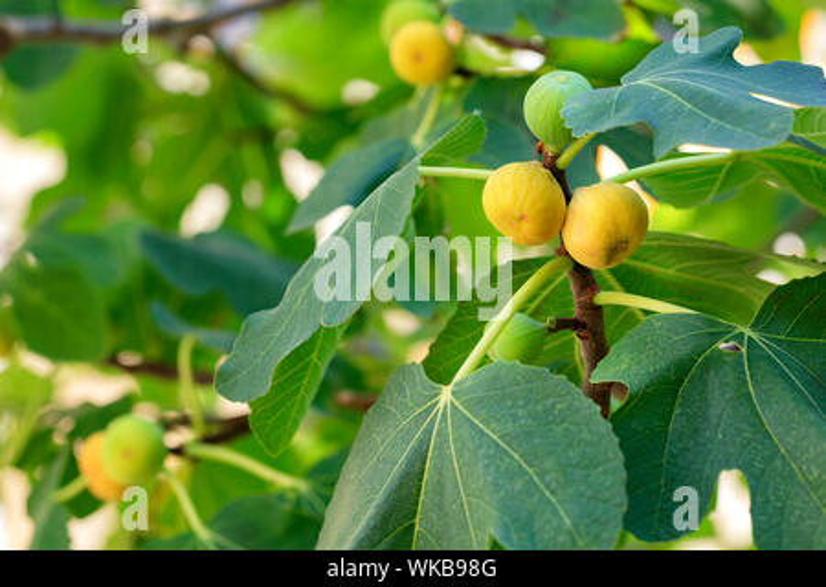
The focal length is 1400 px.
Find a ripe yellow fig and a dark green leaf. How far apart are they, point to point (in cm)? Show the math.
Ripe yellow fig: pixel (604, 224), depth ≈ 65.0 cm
Dark green leaf: pixel (479, 466), depth ≈ 65.1 cm
Difference in the image plane ≈ 12.7 cm
Depth difference = 65.1 − 65.0 = 0.1 cm
Straight-line distance = √(difference in the image plane² + depth difference²) = √(12.7² + 0.1²) = 12.7 cm
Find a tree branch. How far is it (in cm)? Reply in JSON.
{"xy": [584, 309], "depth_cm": 70.3}
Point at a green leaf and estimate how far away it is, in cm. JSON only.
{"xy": [641, 277], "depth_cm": 78.8}
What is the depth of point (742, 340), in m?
0.690
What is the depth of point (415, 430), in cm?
68.2
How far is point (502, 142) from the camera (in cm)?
93.1
